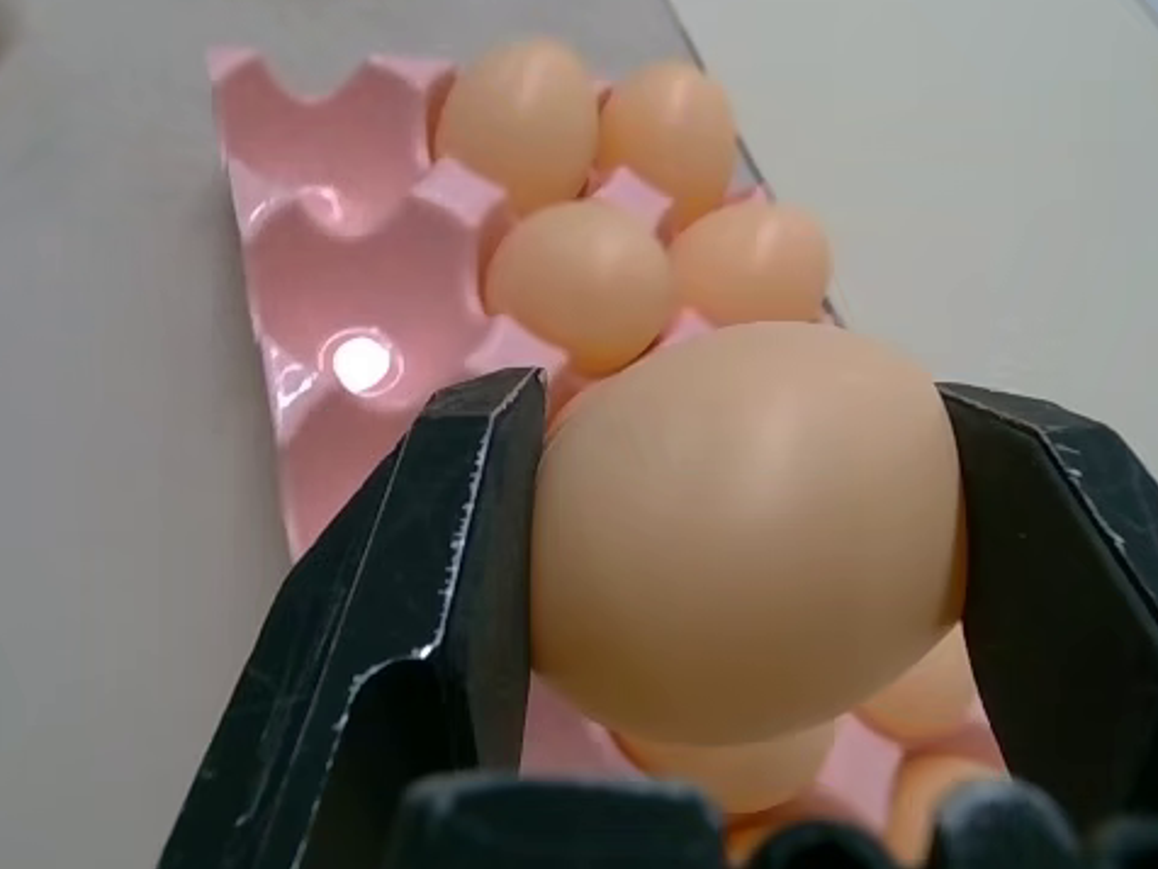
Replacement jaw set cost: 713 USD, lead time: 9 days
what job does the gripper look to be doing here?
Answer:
Picking or placing eggs in a tray
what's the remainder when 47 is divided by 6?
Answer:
The remainder is 5.
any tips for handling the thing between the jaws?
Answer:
Grip gently, it could crack
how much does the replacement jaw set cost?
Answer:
The replacement jaw set costs 713 USD.
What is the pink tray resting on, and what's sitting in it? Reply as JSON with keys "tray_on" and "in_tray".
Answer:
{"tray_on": "grey surface", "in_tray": "eggs"}
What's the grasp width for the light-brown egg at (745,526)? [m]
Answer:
0.038
